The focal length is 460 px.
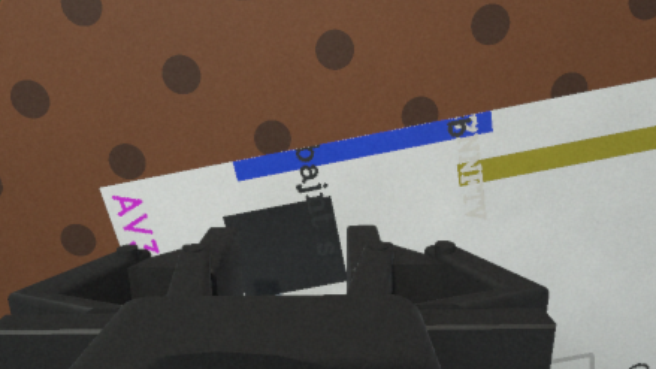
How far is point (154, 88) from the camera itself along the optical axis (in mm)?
137

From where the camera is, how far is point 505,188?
147mm

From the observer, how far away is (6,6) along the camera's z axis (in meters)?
0.130

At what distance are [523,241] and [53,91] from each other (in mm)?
154

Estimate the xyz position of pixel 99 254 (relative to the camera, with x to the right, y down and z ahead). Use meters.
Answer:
(-0.075, 0.023, 0.151)

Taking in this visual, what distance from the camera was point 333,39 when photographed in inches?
5.28

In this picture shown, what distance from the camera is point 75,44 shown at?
0.133 m

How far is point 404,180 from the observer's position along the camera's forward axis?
14.6cm

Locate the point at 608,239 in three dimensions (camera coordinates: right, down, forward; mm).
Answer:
(94, 19, 153)

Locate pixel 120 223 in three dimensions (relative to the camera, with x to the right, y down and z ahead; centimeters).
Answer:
(-6.7, 1.3, 14.8)

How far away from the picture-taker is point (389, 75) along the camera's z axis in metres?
0.137

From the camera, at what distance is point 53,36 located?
0.132 metres

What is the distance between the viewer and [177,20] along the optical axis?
13.2 cm
